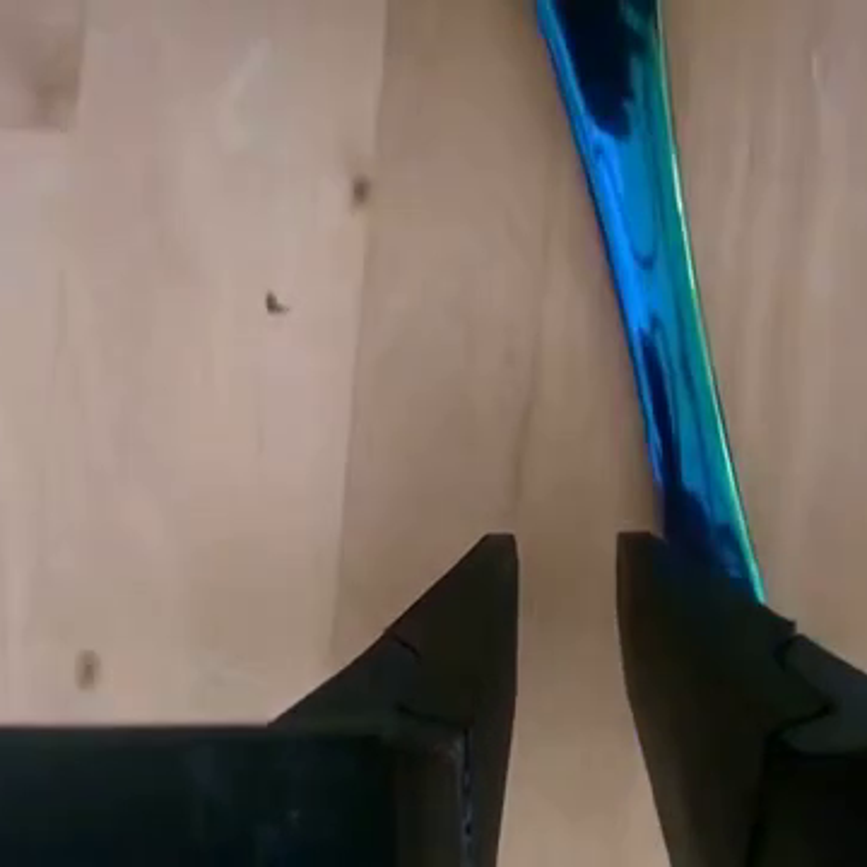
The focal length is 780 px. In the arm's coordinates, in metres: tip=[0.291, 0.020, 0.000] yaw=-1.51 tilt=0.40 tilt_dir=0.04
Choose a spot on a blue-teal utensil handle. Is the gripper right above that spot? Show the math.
Blue-teal utensil handle: pixel (629, 148)
Spot straight below the gripper: (569, 565)
Gap right in the image ≈ 0.010 m
Gap up in the image ≈ 0.065 m
Image right, in the arm's axes = (cos(yaw), sin(yaw)) = (cos(-1.51), sin(-1.51)) = (0.061, -0.998)
Image up, in the arm's axes = (-sin(yaw), cos(yaw)) = (0.998, 0.061)
Move = gap right · image right + gap up · image up = 0.010 · (0.061, -0.998) + 0.065 · (0.998, 0.061) = (0.065, -0.006) m
Target = tip + move = (0.291, 0.020) + (0.065, -0.006) = (0.356, 0.014) m
Length of the move = √(0.065² + (-0.006)²) = 0.065 m
Lined up (within 0.02 m)? 0.065 ≥ 0.02, so no
